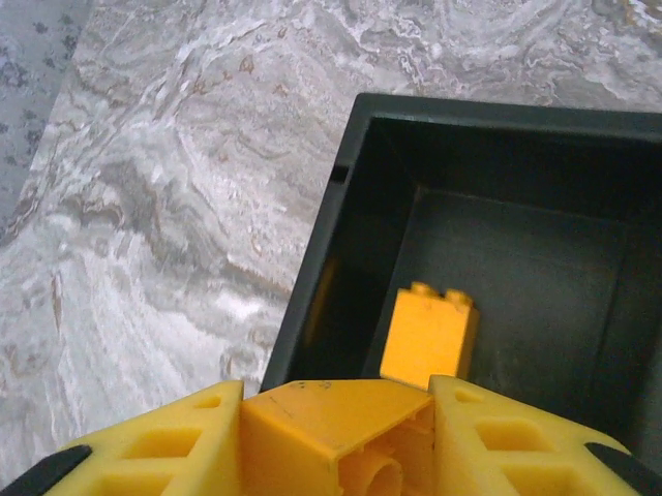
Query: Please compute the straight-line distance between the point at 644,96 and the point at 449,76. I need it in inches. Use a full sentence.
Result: The segment joining the point at 644,96 and the point at 449,76 has a length of 3.7 inches.
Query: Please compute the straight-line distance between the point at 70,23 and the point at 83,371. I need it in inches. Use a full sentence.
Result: The segment joining the point at 70,23 and the point at 83,371 has a length of 14.9 inches.
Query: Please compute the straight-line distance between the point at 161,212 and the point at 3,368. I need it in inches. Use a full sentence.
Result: The segment joining the point at 161,212 and the point at 3,368 has a length of 8.2 inches.
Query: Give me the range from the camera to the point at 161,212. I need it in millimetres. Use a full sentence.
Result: In this image, the depth of the point at 161,212 is roughly 305 millimetres.
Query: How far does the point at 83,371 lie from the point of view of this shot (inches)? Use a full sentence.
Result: In camera coordinates, the point at 83,371 has a depth of 12.0 inches.
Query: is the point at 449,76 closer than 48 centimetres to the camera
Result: Yes
